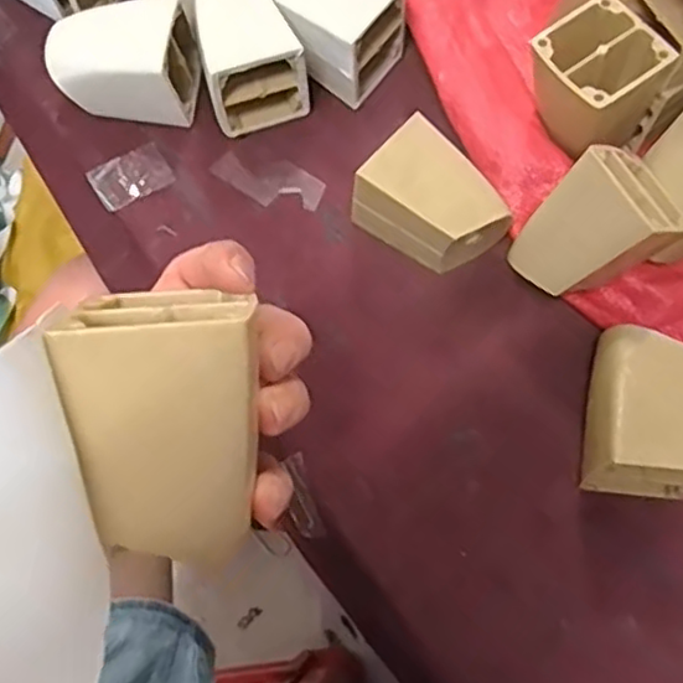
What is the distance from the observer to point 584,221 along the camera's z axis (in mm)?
372

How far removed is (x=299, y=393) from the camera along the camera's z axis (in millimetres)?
262

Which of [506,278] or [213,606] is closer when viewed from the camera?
[506,278]

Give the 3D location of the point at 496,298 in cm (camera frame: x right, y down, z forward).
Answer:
(8.9, -2.5, 43.0)

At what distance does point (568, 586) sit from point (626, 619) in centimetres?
3.2

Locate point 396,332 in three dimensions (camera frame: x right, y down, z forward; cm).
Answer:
(3.1, -0.5, 42.9)

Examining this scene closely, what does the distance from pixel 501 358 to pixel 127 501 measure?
256mm

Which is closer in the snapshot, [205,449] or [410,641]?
[205,449]

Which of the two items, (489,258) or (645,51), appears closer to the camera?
(645,51)

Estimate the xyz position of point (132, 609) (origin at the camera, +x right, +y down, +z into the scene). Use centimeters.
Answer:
(-12.4, 15.9, 45.7)

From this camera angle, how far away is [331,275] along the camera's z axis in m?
0.445

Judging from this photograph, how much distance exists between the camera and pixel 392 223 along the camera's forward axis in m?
0.419

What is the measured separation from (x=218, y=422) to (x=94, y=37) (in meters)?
0.319

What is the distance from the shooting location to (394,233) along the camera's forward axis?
16.75 inches

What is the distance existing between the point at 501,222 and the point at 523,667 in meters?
0.225

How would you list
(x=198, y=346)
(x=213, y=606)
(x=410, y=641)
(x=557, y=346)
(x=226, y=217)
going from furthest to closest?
(x=213, y=606) → (x=226, y=217) → (x=557, y=346) → (x=410, y=641) → (x=198, y=346)

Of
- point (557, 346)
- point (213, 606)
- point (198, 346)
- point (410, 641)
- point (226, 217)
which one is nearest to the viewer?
point (198, 346)

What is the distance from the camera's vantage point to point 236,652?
1027mm

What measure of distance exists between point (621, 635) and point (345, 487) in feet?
0.507

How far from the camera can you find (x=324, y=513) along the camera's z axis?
0.403 metres

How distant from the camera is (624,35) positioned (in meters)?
0.391

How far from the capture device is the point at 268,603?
1.031 meters

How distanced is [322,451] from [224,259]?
0.189m
